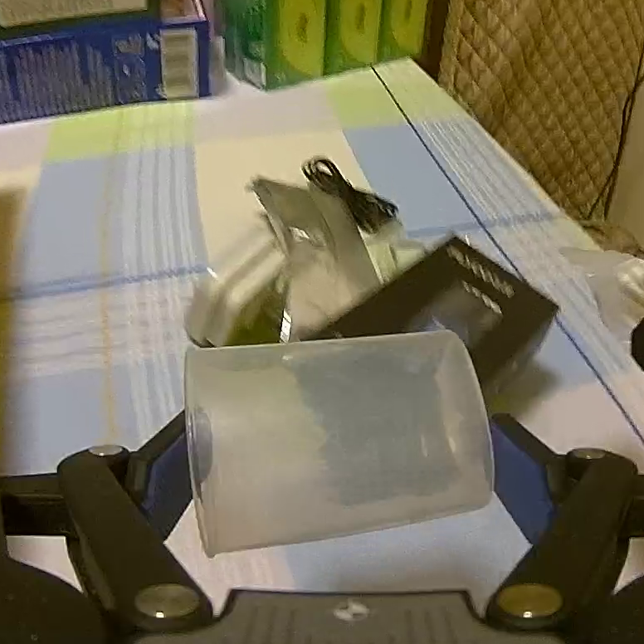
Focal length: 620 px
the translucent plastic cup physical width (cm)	4.6
